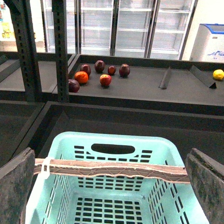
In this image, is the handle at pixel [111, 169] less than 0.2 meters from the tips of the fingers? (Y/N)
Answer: Y
